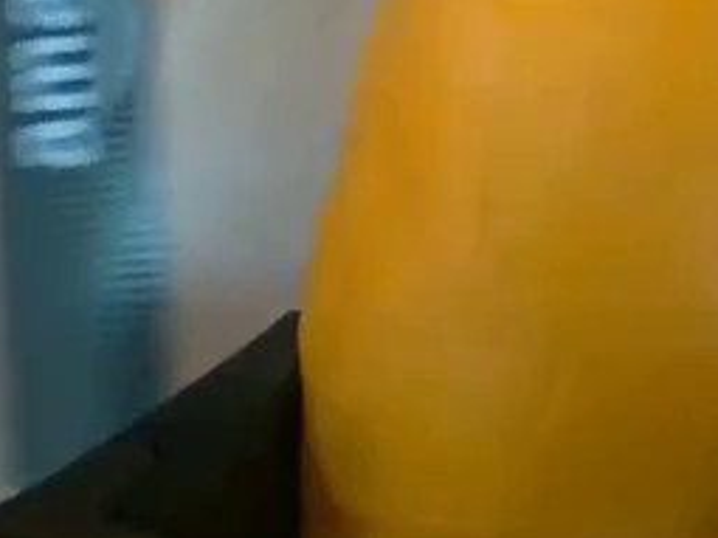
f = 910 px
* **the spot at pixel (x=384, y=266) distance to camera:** 8 cm
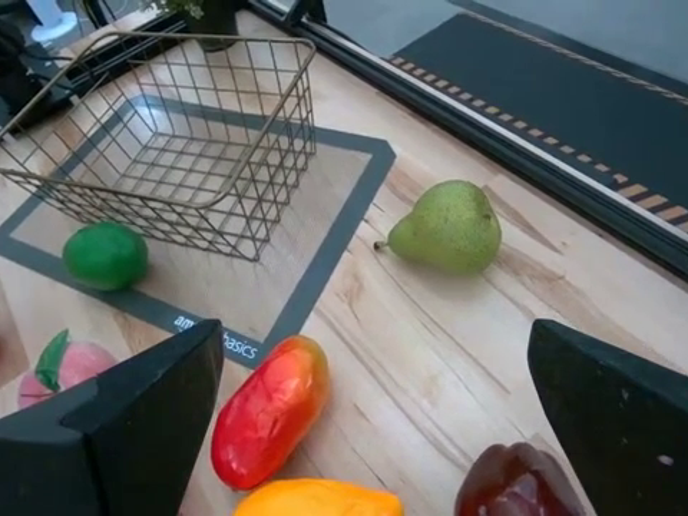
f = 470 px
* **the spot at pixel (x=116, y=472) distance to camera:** 6 cm
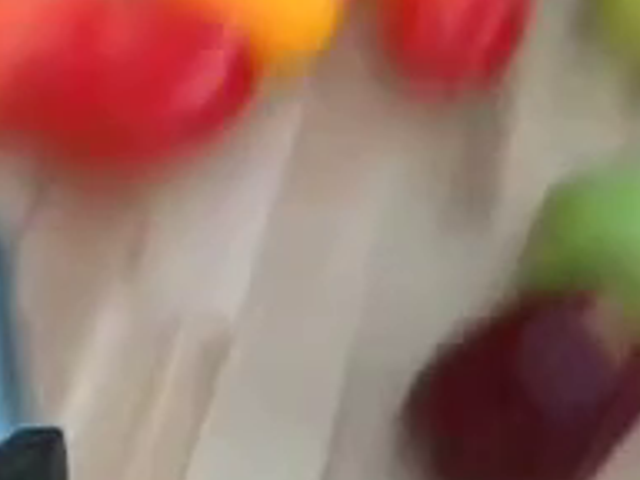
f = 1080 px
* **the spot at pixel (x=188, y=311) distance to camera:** 37 cm
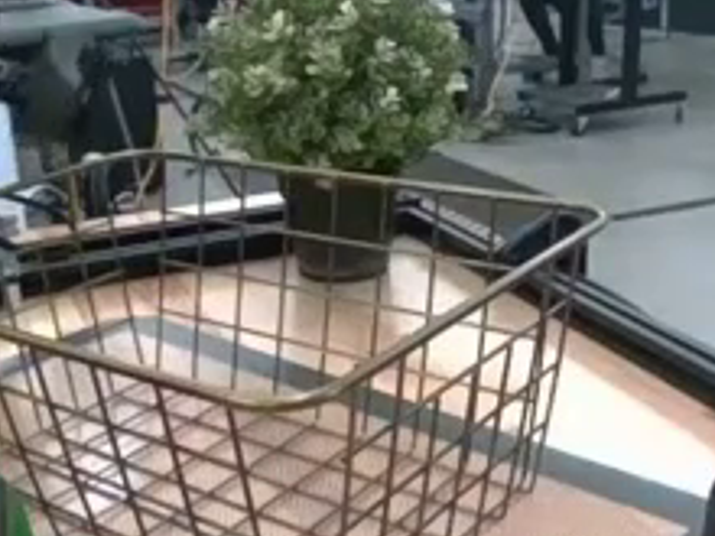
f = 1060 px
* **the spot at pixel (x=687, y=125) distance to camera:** 476 cm
